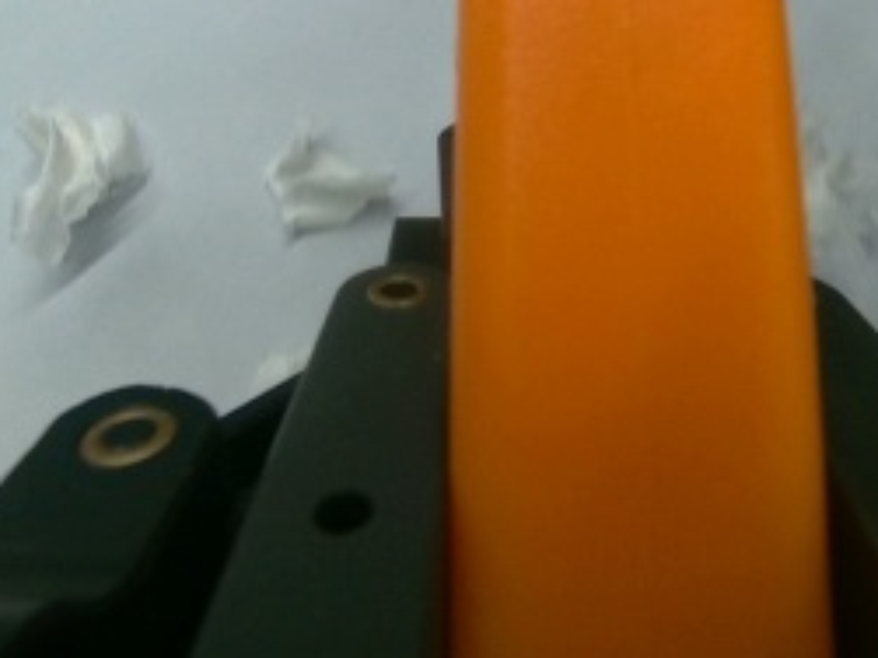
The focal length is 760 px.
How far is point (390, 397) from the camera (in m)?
0.073
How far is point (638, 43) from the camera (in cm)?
6.8
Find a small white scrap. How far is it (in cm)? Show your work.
Location: (323, 190)
Edge pixels: (269, 165), (359, 212)
Size in pixels = sqrt((359 - 269)^2 + (212 - 165)^2) = 102 px
Physical size ≈ 3.1 cm
Depth = focal length * physical size / size in pixels = 760 * 3.1 / 102 = 23.1 cm
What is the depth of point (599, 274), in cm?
6.4
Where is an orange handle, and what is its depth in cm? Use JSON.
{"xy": [638, 505], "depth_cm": 6.0}
